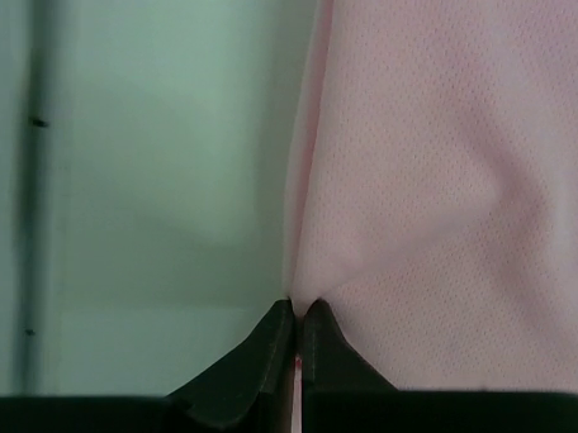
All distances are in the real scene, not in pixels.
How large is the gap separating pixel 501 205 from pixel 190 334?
0.345 feet

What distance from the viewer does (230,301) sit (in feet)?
0.498

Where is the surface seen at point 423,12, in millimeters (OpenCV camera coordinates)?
(37, -56, 137)

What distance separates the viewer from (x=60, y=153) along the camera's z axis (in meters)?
0.140

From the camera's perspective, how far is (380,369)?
15.9 centimetres

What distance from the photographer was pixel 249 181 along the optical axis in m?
0.143

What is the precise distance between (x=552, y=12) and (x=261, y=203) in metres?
0.098

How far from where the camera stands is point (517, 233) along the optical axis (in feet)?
0.505

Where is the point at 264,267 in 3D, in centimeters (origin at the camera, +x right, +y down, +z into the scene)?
(-0.7, 1.6, 15.0)

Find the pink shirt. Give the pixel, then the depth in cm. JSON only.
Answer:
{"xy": [496, 199], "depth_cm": 15.1}

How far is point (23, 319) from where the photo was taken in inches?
6.02

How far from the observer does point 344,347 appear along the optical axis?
0.334 feet

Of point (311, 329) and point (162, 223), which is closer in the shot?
point (311, 329)

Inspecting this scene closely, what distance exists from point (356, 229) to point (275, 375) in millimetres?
67

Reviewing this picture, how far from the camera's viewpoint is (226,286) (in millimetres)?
150

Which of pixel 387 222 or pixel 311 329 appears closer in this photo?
pixel 311 329

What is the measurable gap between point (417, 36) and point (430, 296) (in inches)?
3.10

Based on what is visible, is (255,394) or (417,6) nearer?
(255,394)
